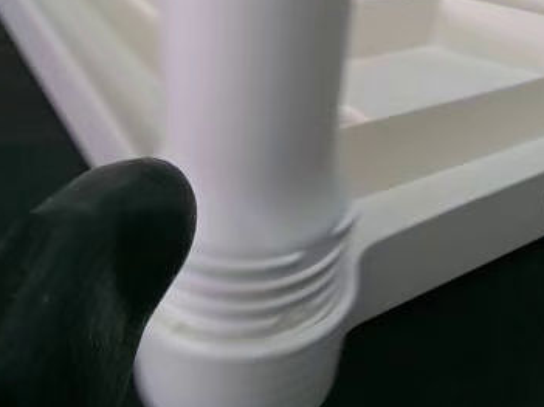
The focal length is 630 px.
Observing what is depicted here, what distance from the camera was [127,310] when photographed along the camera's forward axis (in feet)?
0.269

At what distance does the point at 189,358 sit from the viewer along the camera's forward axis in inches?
5.59

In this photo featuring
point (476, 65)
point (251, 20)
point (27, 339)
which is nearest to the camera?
point (27, 339)

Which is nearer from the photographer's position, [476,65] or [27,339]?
[27,339]

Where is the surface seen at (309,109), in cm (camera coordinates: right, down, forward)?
(0.8, -1.9, 12.6)

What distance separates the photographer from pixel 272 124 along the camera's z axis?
4.88 inches

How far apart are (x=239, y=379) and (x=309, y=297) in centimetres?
2.3

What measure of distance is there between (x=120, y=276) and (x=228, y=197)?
0.176 feet

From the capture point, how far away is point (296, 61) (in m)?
0.119

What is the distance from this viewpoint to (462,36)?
0.356 meters

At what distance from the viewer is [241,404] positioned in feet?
0.484

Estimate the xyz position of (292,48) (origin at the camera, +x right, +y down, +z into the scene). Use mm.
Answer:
(4, -29, 117)

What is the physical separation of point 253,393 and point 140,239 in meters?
0.073

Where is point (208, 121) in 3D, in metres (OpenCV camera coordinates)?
(-0.012, -0.016, 0.125)

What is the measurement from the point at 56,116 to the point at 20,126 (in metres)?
0.014

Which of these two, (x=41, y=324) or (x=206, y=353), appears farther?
(x=206, y=353)

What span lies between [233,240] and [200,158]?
1.8 cm

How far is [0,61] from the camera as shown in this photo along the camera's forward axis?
32.0 cm

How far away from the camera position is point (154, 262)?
0.090m

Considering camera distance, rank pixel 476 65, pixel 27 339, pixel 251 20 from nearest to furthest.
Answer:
1. pixel 27 339
2. pixel 251 20
3. pixel 476 65

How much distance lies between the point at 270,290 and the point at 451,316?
0.079 metres

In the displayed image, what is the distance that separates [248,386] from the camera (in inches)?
5.70
